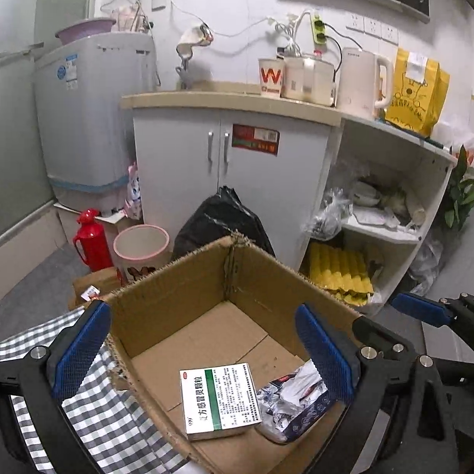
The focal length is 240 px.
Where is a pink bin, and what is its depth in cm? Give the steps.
Pixel: (140, 248)
Edges: (117, 262), (168, 235)
Size in the image = sqrt((168 - 117)^2 + (262 - 235)^2) = 58 px
Physical size: about 23.9 cm
Distance = focal length * physical size / size in the image = 240 * 23.9 / 58 = 98.9 cm
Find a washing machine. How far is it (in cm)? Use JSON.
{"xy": [91, 115], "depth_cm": 73.5}
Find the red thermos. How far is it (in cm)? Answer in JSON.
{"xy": [91, 239], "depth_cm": 90.7}
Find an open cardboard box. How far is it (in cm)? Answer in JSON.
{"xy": [173, 301], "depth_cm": 32.4}
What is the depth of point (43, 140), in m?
0.906
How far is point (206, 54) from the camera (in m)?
0.890
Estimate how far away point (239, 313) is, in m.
0.402
